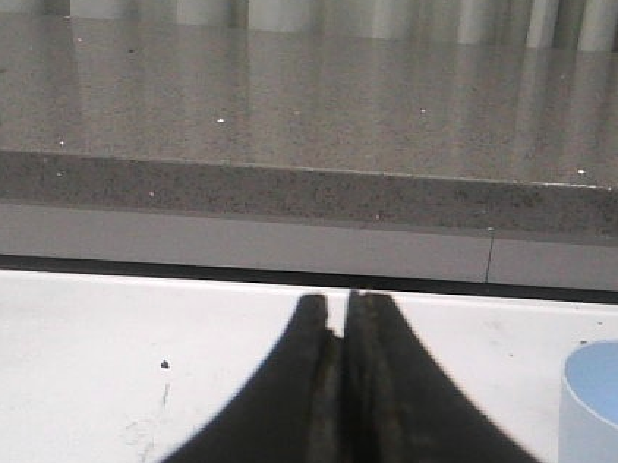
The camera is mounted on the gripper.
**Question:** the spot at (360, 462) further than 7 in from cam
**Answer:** No.

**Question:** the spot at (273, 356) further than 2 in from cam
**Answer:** Yes.

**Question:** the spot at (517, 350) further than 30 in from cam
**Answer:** No.

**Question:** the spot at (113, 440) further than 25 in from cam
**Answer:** No.

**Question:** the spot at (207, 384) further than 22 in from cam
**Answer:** No.

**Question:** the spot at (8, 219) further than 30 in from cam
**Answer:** No.

